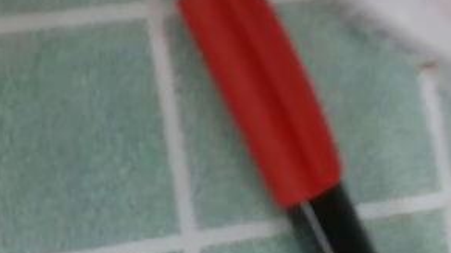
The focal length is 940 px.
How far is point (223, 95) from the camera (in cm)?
14.5
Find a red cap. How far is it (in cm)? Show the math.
Position in the image: (254, 64)
Edge pixels: (225, 100), (300, 62)
Size in the image = √((300 - 225)² + (100 - 62)²) = 84 px
True size ≈ 1.3 cm
Distance = focal length × true size / size in the image = 940 × 1.3 / 84 = 14.5 cm
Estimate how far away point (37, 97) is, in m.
0.142
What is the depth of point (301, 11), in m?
0.153
